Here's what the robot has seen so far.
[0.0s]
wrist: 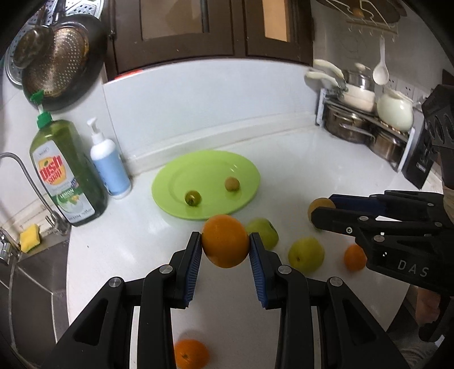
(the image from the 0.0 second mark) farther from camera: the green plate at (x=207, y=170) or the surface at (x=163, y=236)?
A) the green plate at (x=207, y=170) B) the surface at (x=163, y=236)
A
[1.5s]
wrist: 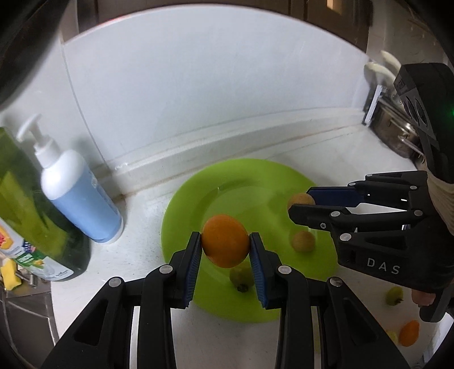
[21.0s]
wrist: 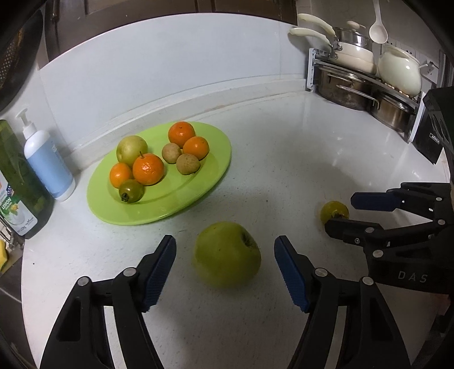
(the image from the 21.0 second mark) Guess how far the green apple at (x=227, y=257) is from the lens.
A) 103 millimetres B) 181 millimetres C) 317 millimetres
A
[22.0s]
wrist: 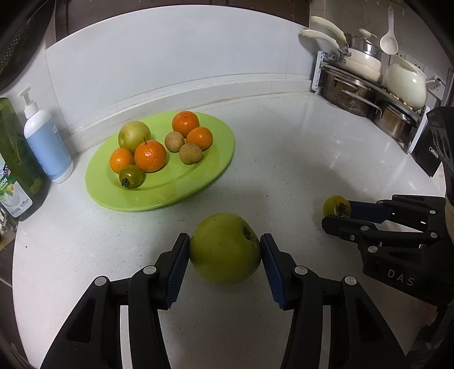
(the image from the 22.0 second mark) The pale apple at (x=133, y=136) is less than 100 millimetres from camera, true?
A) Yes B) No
B
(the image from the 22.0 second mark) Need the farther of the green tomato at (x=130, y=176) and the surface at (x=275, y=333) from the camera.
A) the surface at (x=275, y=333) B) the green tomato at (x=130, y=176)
B
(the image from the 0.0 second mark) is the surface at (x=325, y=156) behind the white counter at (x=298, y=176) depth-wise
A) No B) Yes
B
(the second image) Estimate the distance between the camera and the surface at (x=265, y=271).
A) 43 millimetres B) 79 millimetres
B
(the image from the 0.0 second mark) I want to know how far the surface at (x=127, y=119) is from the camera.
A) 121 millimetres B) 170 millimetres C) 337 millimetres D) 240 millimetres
C
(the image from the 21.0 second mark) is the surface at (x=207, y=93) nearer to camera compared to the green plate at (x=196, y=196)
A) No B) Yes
A
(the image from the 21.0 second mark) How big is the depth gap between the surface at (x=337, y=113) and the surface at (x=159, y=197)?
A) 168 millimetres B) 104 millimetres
A
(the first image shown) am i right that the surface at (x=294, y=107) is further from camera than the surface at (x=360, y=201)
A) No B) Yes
B
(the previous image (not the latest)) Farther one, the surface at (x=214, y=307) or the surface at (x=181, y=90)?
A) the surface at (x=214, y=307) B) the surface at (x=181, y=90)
B
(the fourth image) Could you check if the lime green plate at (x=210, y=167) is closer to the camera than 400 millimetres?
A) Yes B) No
A
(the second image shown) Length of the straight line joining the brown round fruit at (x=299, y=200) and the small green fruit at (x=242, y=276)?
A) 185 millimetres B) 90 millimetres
B
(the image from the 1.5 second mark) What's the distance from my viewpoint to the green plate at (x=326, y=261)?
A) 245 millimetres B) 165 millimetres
B
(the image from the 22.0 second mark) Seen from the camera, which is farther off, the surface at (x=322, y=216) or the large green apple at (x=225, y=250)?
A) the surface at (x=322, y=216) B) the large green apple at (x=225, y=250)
A
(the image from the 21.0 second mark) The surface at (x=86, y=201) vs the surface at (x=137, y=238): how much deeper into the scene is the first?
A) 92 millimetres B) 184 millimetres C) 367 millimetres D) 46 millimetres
D
